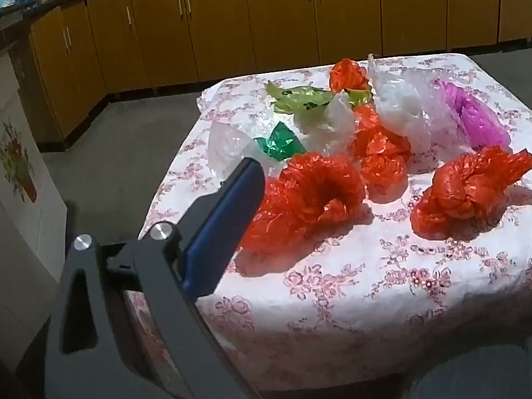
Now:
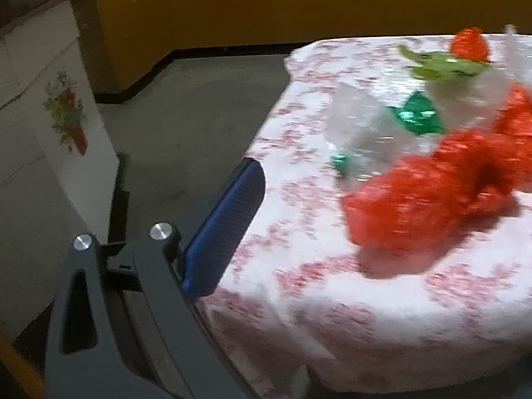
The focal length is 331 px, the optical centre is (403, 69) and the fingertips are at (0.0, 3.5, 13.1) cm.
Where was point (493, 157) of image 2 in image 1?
[331, 175]
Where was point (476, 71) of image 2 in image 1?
[325, 102]
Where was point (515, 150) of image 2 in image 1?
[353, 168]
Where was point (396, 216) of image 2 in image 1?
[252, 225]
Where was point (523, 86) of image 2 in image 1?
[376, 110]
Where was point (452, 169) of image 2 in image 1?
[294, 186]
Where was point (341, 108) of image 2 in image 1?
[217, 142]
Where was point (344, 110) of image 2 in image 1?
[219, 143]
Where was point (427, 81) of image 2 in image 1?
[291, 113]
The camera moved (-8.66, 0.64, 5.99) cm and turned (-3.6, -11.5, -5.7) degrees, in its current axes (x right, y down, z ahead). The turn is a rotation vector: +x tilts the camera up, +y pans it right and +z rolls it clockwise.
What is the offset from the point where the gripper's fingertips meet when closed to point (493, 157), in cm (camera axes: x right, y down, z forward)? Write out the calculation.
Match in image 1: (331, 175)
Lens distortion: too large to triangulate
Estimated depth ≈ 25.0 cm
Right of the camera ≈ 7.1 cm
Down from the camera ≈ 7.0 cm
Offset = (right, down, depth) - fingertips = (7.1, 7.0, 25.0) - (0.0, 3.5, 13.1) = (7.1, 3.5, 11.9) cm
Would the fingertips close on that exact spot? no
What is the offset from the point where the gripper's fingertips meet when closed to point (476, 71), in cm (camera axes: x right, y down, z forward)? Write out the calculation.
Match in image 1: (325, 102)
Lens distortion: small
Without the rotation = (325, 102) rotated by (3.6, 11.5, 5.7) degrees = (391, 76)
Shift in x = 391 - 476 = -85 px
Pixels from centre = 391 - 403 = -12 px
Depth = (focal length * move right - pixels from centre * move ahead) / shift = (331 * (-8.66) - (-12) * 5.99) / (-85) = (-2866.46 - (-71.88)) / (-85) = -2794.58 / (-85) = 32.9 cm
Right of the camera = (x - centre x) * depth / focal length = (476 - 403) * 32.9 / 331 = 7.3 cm
Down from the camera = (y - centre y) * depth / focal length = (71 - 69) * 32.9 / 331 = 0.2 cm
Offset = (right, down, depth) - fingertips = (7.3, 0.2, 32.9) - (0.0, 3.5, 13.1) = (7.3, -3.3, 19.8) cm
Would the fingertips close on that exact spot? no
